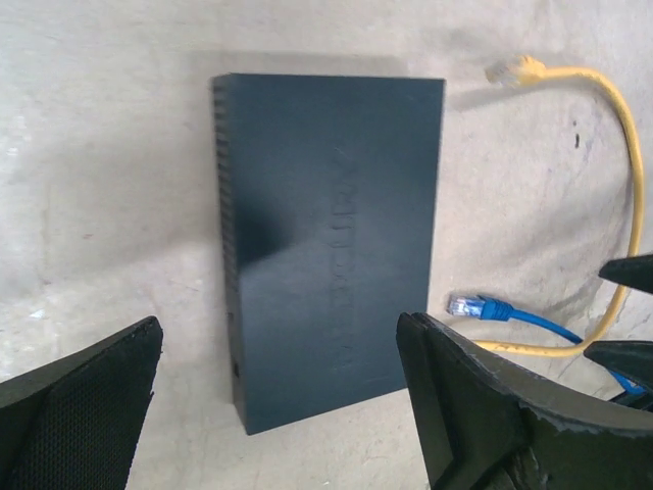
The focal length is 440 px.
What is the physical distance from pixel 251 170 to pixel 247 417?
11.1 cm

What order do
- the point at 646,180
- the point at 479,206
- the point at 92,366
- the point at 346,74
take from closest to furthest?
1. the point at 92,366
2. the point at 346,74
3. the point at 479,206
4. the point at 646,180

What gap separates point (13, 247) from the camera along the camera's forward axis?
0.161 m

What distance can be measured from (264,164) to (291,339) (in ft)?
0.259

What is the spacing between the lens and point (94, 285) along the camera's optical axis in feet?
0.582

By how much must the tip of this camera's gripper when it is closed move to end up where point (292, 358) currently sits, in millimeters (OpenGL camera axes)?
(-3, -27, -53)

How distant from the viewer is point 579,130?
0.920 ft

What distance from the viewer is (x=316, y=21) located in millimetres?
189

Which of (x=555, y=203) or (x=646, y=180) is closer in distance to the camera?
(x=555, y=203)

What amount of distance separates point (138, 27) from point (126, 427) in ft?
0.454

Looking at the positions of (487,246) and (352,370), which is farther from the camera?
(487,246)

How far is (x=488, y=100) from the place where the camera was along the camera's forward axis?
0.242m

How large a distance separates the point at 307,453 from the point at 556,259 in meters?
0.210

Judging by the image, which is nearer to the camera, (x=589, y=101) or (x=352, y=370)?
(x=352, y=370)

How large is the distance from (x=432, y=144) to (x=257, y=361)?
12.6 centimetres

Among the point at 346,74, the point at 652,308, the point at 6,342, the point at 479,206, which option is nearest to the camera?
the point at 6,342

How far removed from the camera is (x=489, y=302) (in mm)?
277

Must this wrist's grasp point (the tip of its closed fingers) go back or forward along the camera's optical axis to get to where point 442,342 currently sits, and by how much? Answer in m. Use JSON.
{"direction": "back", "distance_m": 0.032}

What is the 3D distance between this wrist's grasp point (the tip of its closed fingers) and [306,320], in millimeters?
51

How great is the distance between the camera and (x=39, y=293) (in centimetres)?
16.9

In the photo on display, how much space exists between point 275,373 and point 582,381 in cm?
29.3

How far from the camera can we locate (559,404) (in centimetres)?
7.6

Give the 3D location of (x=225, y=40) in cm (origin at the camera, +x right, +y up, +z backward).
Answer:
(-4.1, 8.2, -17.5)

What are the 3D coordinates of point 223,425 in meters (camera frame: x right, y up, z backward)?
(-0.053, -0.093, -0.224)

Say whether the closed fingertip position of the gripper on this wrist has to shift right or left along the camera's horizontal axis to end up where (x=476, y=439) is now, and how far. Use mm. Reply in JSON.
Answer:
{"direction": "right", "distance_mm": 45}

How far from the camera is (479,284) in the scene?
0.279m

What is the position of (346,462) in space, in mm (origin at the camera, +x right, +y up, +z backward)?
(12, -136, -271)
